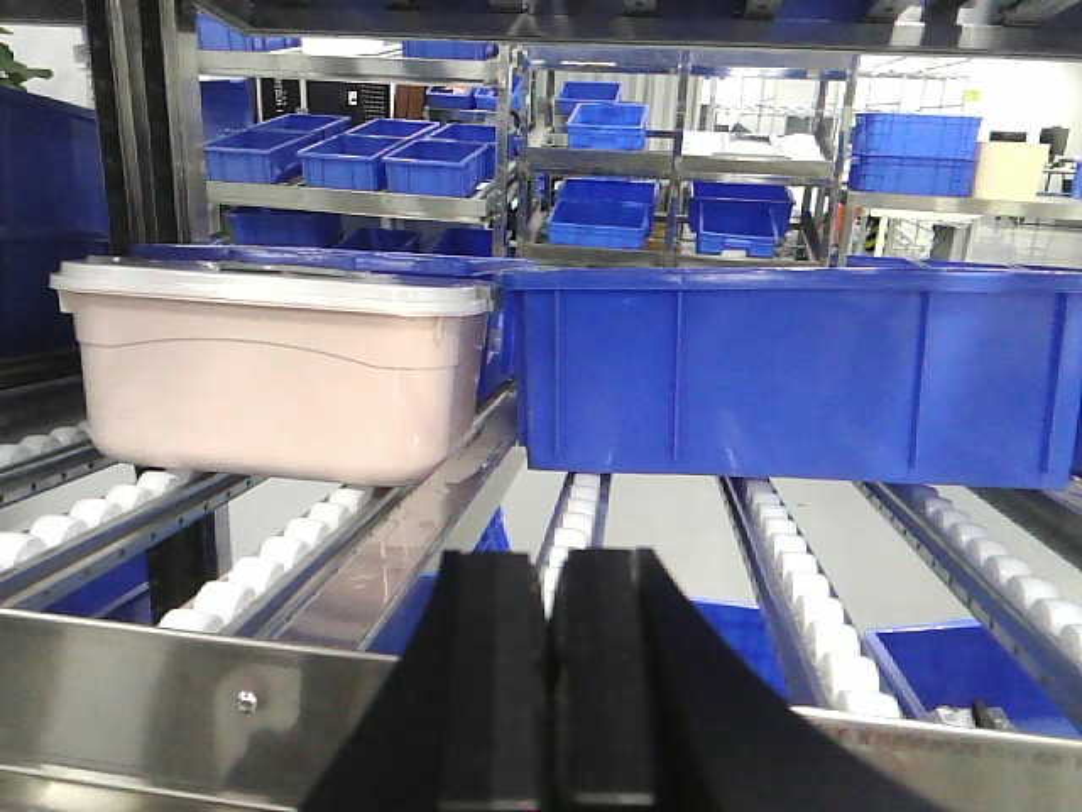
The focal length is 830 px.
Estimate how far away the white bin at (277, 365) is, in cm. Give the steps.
Real span ≈ 29.1 cm
Opposite edges: (79, 349), (477, 382)
Apparent span = √((477 − 79)² + (382 − 349)²) = 399 px
Distance = focal length × real span ÷ apparent span = 830 × 29.1 ÷ 399 = 60.5 cm
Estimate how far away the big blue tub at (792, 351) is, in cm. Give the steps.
Real span ≈ 17.3 cm
Opposite edges: (792, 269), (792, 476)
Apparent span = 476 − 269 = 207 px
Distance = focal length × real span ÷ apparent span = 830 × 17.3 ÷ 207 = 69.4 cm
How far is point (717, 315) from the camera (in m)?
0.664
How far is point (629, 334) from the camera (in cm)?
67.7
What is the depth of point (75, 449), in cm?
73.1
